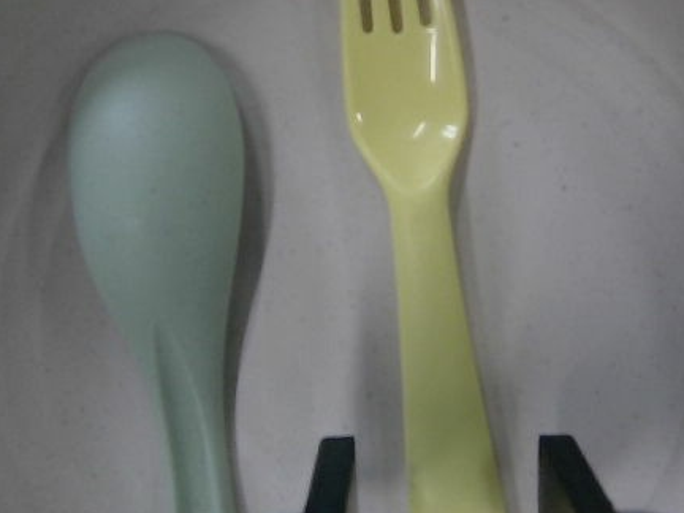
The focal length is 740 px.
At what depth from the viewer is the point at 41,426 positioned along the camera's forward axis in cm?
17.5

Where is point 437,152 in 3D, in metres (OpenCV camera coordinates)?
(0.020, -0.022, 0.152)

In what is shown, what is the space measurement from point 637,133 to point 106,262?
0.377 ft

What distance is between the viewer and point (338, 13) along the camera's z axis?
0.506 ft

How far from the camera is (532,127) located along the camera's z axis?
0.507 feet

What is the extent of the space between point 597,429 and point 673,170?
0.195ft

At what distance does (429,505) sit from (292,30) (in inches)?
4.20

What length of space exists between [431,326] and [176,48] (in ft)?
0.26

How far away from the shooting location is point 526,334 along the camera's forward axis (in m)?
0.16

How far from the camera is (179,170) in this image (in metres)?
0.15

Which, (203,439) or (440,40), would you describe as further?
(203,439)

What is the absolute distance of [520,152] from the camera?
6.13 inches

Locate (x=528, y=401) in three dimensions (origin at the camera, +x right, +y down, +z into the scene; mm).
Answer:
(41, 32, 163)

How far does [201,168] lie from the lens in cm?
15.4

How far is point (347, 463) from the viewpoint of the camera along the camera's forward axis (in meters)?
0.14

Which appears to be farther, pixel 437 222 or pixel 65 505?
pixel 65 505

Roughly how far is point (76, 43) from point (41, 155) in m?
0.03

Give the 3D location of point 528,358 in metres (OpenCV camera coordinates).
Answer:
(0.041, 0.023, 0.161)

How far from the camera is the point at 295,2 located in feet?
0.51

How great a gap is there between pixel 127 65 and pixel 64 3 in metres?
0.02
